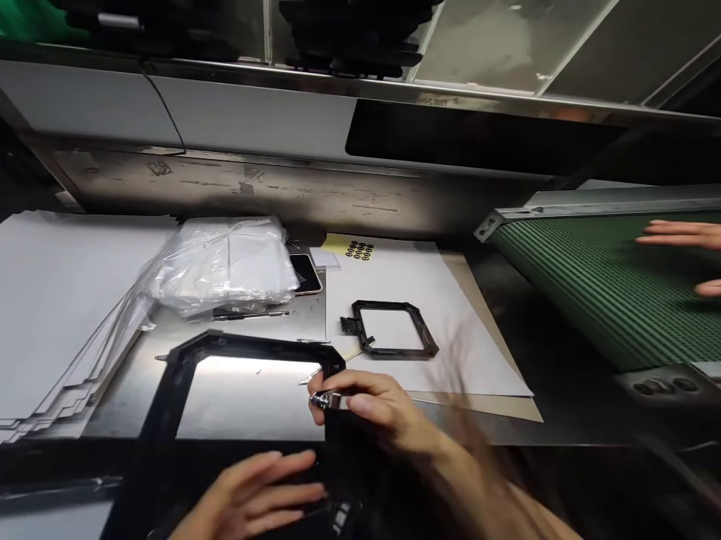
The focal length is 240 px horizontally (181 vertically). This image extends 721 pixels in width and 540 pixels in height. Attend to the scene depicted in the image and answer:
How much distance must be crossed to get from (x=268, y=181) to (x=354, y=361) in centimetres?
51.4

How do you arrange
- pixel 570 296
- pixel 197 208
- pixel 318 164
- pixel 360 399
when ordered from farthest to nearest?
pixel 197 208 > pixel 318 164 > pixel 570 296 > pixel 360 399

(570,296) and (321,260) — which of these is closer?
(570,296)

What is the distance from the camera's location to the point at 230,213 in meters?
0.561

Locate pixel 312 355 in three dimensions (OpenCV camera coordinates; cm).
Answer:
(-4.1, 9.4, 19.5)

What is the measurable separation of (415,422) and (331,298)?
12.99 inches

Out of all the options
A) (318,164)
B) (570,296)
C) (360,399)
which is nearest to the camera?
(360,399)

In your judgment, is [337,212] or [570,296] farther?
[337,212]

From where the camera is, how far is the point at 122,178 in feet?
1.363

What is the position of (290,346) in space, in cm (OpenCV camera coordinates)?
(-5.4, 7.8, 17.9)

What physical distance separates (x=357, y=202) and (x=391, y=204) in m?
0.087

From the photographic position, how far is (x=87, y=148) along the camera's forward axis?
0.350 meters

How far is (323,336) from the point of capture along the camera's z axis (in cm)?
42.8

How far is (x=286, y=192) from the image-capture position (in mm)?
529

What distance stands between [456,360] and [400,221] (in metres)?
0.435

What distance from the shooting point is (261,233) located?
0.493 meters

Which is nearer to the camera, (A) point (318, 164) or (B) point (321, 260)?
(A) point (318, 164)

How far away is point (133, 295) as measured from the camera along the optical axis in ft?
1.146

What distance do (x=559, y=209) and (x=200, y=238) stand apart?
2.231 feet

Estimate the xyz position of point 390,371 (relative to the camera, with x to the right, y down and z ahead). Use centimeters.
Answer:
(4.3, 21.4, 40.4)

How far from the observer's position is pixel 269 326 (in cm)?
41.6

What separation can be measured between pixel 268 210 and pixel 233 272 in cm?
26.6

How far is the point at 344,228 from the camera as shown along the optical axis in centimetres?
66.4
